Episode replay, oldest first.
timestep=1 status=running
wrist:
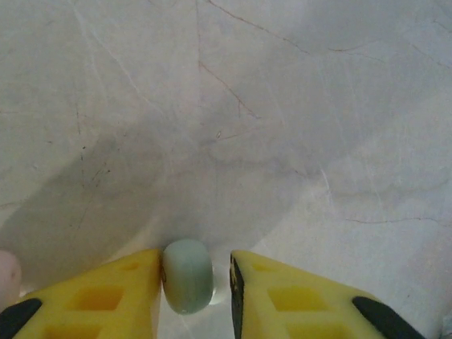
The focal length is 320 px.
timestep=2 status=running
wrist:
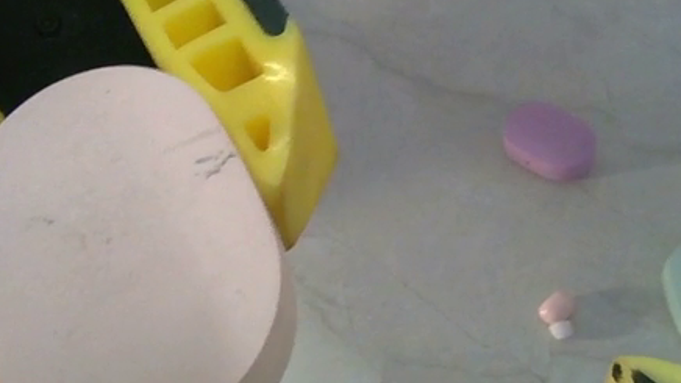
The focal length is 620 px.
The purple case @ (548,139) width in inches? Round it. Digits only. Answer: 2
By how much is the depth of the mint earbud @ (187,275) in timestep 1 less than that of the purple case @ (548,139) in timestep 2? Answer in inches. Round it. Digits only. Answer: 12
